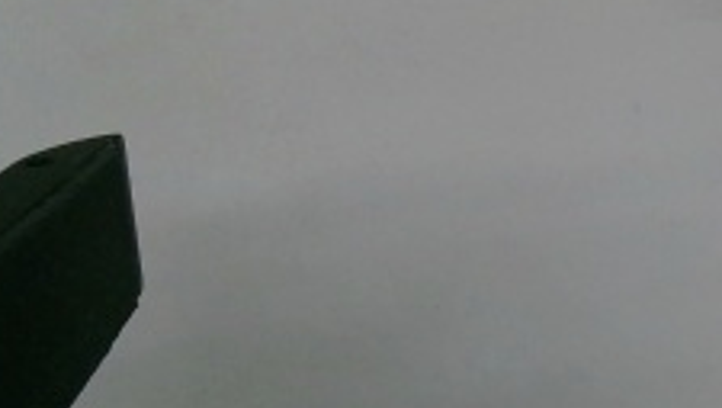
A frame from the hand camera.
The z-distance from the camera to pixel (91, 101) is 18.2 cm.
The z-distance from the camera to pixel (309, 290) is 16.1 cm.
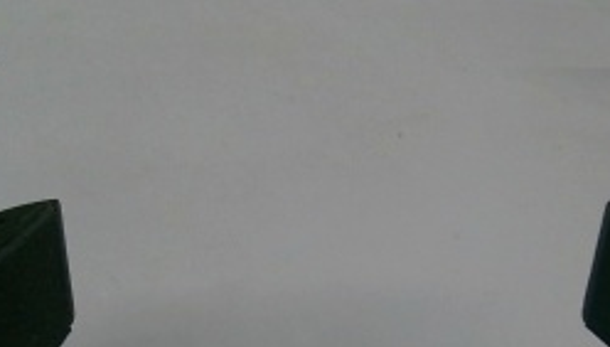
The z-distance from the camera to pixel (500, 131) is 29.3 cm.
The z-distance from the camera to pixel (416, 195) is 24.3 cm.
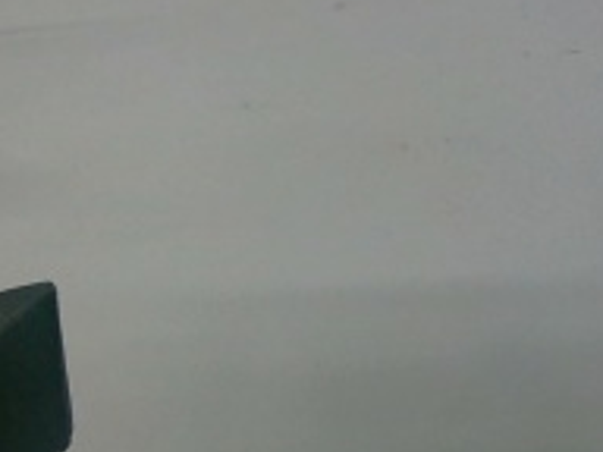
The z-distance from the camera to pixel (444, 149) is 19.1 cm.
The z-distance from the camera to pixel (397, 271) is 17.0 cm.
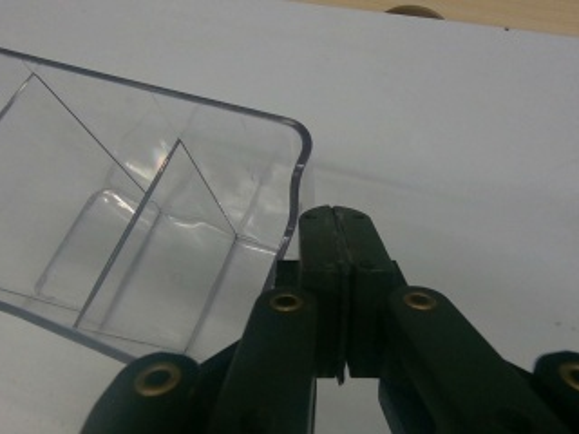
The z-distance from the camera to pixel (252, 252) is 18.6 cm.
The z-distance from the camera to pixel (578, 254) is 16.9 cm.
